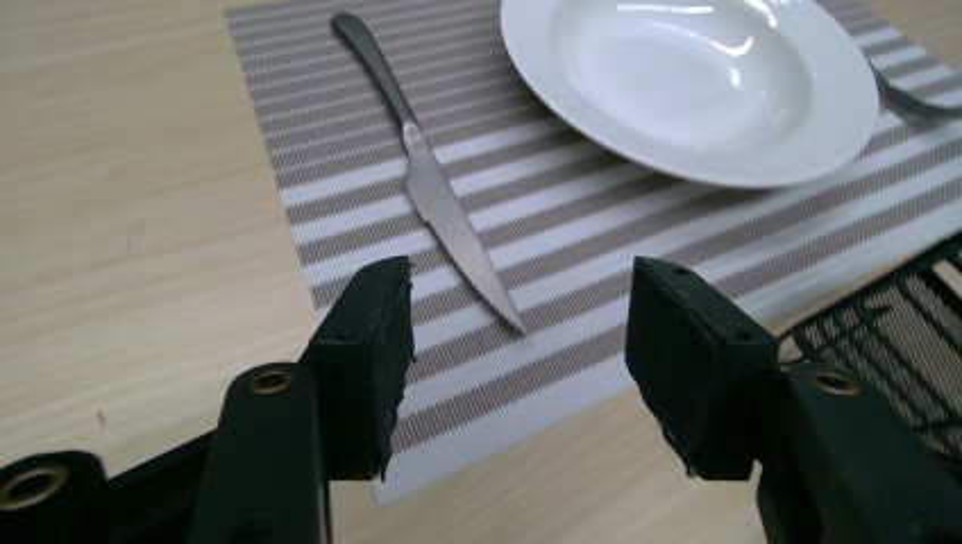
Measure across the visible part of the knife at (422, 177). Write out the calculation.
Actual size ≈ 2.2 cm
Opposite edges: (403, 188), (442, 168)
Size in the image = √((442 − 403)² + (188 − 168)²) = 44 px
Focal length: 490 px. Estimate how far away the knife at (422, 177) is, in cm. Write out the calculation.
Depth = focal length × actual size / size in the image = 490 × 2.2 / 44 = 24.5 cm
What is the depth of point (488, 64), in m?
0.30
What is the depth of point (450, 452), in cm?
18.5
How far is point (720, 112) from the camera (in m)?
0.29
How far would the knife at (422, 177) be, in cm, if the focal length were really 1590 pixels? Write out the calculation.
Depth = focal length × actual size / size in the image = 1590 × 2.2 / 44 = 79.5 cm
